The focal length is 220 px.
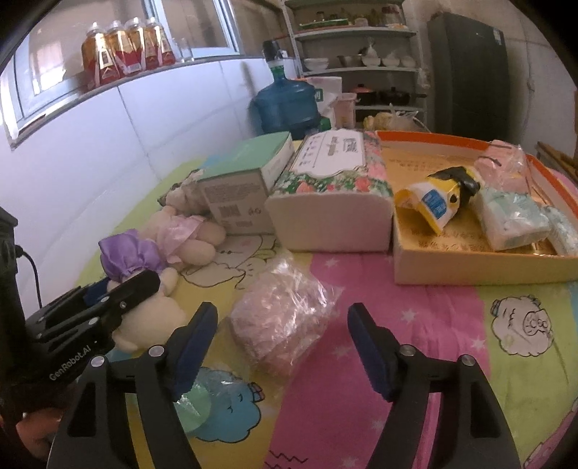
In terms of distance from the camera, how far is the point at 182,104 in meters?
0.460

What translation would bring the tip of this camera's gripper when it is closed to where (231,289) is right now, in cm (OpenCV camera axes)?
(-4.2, -0.4, 3.7)

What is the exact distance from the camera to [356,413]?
86 millimetres

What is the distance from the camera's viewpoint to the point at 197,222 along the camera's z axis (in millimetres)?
190

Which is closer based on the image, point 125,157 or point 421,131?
point 125,157

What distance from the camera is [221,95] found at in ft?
1.989

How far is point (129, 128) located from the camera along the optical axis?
1.094 ft

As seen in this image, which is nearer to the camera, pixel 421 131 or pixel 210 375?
pixel 210 375

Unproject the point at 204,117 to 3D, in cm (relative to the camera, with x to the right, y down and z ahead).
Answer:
(-23.9, -38.6, 55.3)

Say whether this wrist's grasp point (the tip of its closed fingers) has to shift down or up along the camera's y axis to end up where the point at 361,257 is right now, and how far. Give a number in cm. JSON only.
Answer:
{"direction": "up", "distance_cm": 2.8}

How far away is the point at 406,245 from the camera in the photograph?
0.489 ft

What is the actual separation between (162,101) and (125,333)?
1.752 feet

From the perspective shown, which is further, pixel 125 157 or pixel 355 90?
pixel 355 90

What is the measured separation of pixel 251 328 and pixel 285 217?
8.0 cm

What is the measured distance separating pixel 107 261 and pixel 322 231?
0.561 feet

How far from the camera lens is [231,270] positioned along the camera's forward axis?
17.9 centimetres

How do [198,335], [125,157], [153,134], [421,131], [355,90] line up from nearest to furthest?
[198,335], [125,157], [153,134], [421,131], [355,90]

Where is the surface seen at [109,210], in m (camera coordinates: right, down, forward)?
(-0.332, -0.070, 0.322)

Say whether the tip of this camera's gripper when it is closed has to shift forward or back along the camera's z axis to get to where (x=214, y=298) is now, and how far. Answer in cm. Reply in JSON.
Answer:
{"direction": "forward", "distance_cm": 3.4}

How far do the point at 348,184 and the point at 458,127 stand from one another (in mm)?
1821

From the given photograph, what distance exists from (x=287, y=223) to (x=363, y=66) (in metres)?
1.862

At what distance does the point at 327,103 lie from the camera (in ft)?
3.293

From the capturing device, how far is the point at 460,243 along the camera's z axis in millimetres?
136

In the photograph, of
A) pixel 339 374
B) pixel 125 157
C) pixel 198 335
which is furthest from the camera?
pixel 125 157

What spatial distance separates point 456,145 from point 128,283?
1.316ft

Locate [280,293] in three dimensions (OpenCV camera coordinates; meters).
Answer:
(-0.002, 0.024, 0.113)

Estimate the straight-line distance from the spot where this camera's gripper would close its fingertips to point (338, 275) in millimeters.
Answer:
46
